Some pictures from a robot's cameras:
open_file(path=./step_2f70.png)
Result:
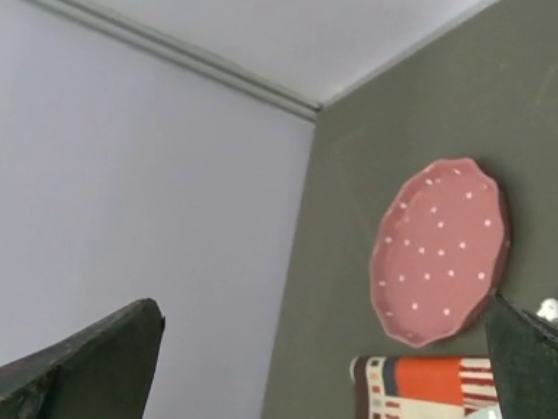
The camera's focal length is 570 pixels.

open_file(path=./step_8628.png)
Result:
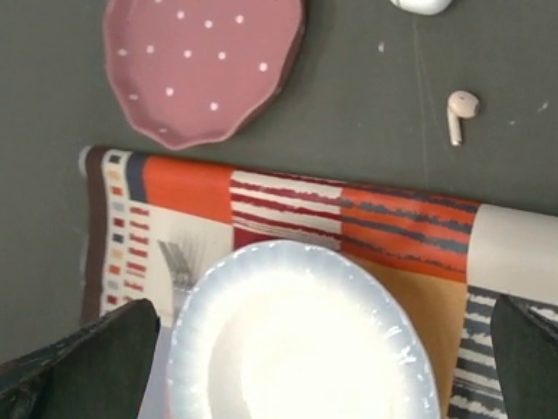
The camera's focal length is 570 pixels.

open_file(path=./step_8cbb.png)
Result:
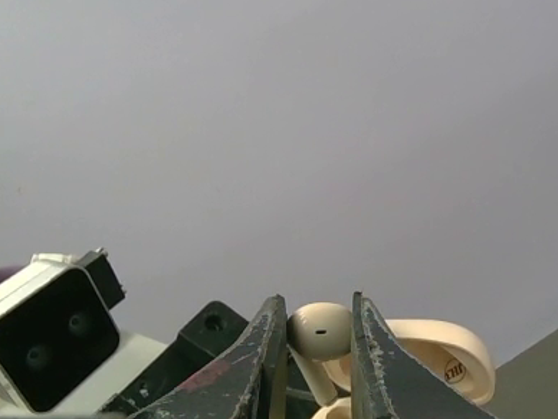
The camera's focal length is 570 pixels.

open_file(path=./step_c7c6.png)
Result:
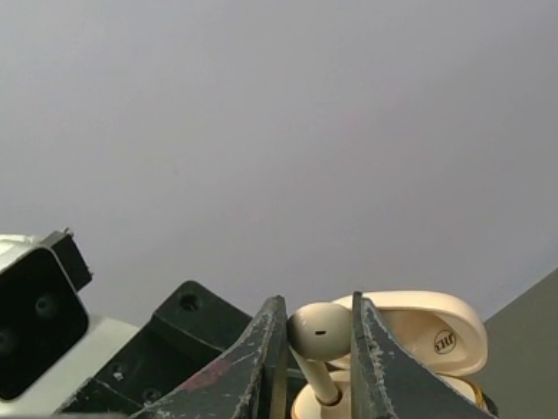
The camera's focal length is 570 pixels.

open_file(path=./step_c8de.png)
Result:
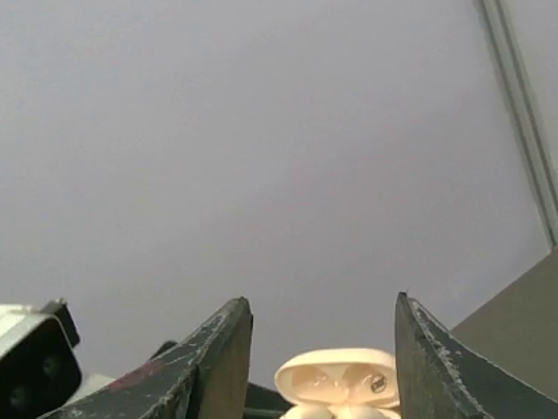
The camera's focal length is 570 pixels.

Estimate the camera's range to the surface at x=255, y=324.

~0.694 m.

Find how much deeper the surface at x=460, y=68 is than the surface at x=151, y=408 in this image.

~0.710 m.

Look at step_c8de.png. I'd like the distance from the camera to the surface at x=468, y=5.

~0.785 m.

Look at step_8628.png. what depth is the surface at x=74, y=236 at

~0.552 m.

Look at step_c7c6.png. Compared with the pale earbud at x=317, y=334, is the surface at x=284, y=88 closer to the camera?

No.

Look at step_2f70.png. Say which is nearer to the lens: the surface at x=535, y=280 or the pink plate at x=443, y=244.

The surface at x=535, y=280.

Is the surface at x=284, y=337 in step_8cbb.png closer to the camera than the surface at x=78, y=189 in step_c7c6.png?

Yes.

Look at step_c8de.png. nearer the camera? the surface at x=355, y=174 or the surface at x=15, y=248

The surface at x=15, y=248.

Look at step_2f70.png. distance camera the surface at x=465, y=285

~0.516 m.

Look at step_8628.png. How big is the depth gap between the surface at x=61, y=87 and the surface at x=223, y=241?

~0.128 m.

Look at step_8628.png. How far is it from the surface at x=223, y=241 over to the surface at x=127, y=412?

~0.311 m.

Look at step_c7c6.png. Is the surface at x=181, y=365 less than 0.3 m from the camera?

Yes.

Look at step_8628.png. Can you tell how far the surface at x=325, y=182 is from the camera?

~0.377 m.

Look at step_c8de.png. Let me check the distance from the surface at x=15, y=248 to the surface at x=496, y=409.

~0.593 m.

